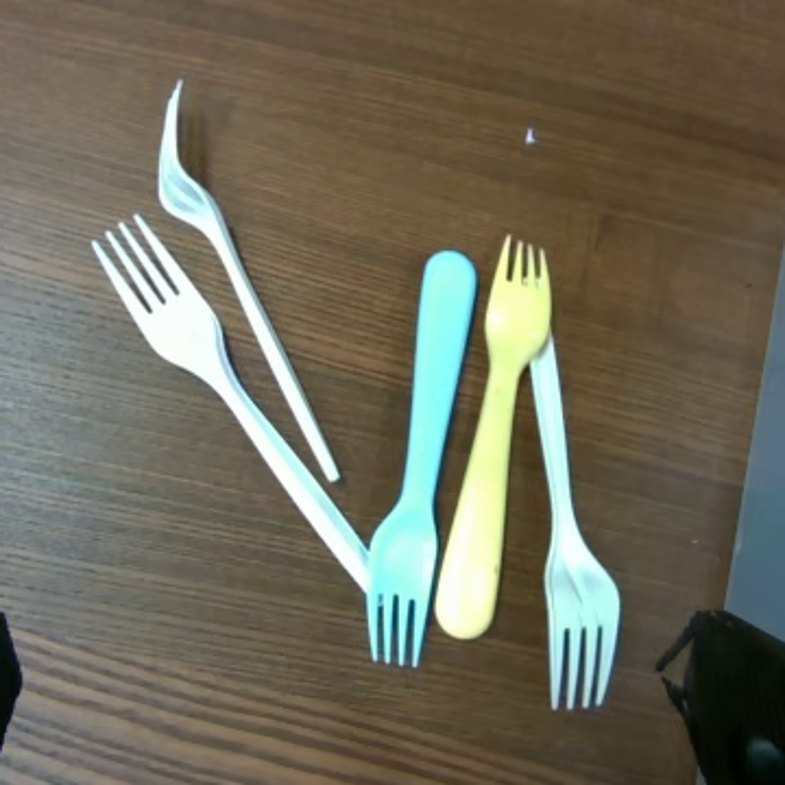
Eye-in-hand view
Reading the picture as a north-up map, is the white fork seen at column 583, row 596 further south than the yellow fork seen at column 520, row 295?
yes

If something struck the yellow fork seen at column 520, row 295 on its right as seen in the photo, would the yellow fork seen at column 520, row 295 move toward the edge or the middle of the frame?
the middle

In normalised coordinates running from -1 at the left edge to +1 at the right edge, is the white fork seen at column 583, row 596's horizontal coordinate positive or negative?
positive

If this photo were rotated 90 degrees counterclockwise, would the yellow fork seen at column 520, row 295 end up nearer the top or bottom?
top

